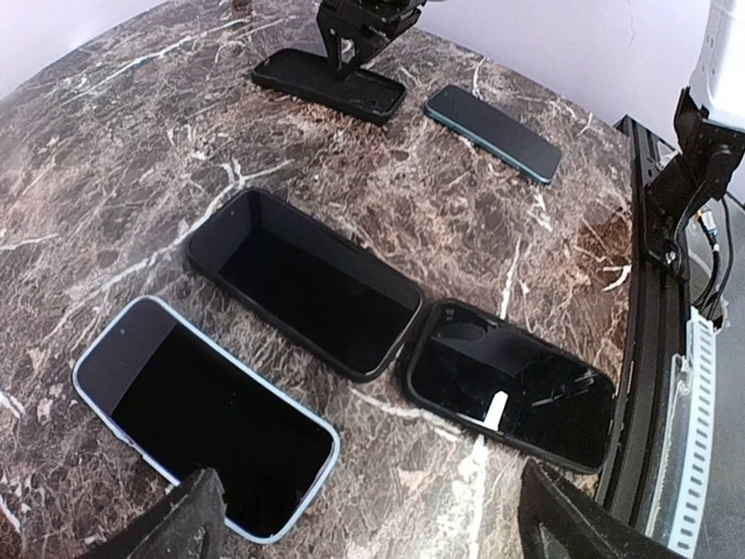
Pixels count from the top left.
Q: Swinging the camera right or left: which one points it more at the black case @ column 247, row 302?
A: right
B: left
A: B
Q: From the camera's perspective, if the gripper moves sideways to knock the glossy black phone @ column 480, row 372 aside, is the gripper side closest to the glossy black phone @ column 480, row 372 its left or right?
A: right
B: left
A: A
Q: Suppose the image is mirrored across its horizontal midline. Is the black case @ column 247, row 302 then left or right of centre?
A: left
B: right
A: A
